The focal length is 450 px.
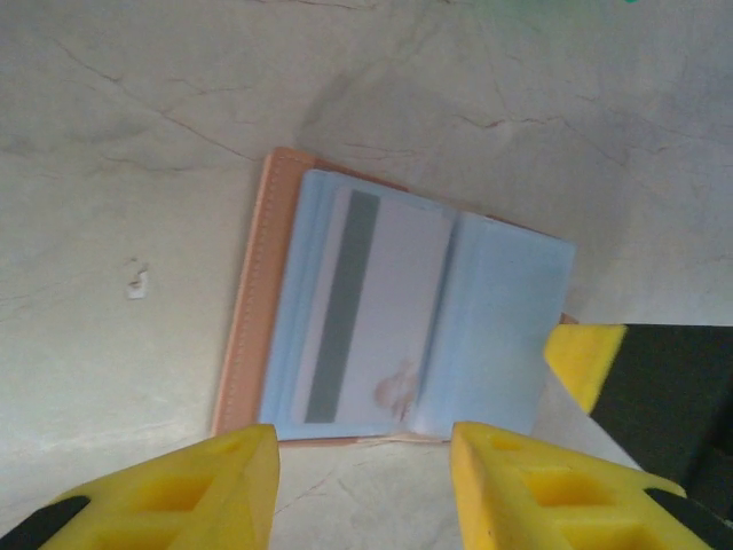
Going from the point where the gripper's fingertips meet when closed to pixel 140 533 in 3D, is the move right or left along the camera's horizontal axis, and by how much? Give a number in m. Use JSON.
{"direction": "left", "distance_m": 0.029}

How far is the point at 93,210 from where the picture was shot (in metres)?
0.131

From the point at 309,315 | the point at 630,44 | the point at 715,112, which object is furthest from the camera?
the point at 715,112

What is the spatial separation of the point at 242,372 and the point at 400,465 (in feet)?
0.298

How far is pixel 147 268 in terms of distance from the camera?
0.459 ft

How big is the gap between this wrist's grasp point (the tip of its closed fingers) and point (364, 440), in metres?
0.100

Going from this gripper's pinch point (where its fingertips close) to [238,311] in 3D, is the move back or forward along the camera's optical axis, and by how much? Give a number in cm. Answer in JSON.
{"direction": "forward", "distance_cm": 5.8}

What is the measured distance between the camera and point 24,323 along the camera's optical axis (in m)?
0.126

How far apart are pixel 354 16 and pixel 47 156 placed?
0.366ft

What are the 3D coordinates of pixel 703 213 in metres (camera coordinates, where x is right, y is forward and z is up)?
(0.235, 0.304, 0.043)

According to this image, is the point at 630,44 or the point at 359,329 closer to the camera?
the point at 359,329

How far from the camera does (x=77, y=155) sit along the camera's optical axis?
0.417ft

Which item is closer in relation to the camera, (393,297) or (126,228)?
(126,228)

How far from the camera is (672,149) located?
10.85 inches

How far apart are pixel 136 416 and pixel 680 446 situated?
0.568 ft

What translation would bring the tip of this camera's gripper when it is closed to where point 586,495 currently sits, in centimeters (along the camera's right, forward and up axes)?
(3.4, -2.5, 0.2)

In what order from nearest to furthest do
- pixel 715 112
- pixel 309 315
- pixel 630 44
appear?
pixel 309 315, pixel 630 44, pixel 715 112

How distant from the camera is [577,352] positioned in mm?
172

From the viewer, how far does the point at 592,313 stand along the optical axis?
10.05 inches

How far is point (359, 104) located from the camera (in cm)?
16.8

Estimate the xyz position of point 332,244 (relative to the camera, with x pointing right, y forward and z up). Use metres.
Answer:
(-0.010, 0.158, 0.011)

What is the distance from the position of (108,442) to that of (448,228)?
14.2 cm

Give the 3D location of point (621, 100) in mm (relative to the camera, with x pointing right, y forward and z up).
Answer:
(144, 245, 97)

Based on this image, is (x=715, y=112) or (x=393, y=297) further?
(x=715, y=112)

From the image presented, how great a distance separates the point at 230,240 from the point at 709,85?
12.61 inches

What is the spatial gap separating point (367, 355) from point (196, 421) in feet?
0.211

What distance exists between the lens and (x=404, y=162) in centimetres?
18.1
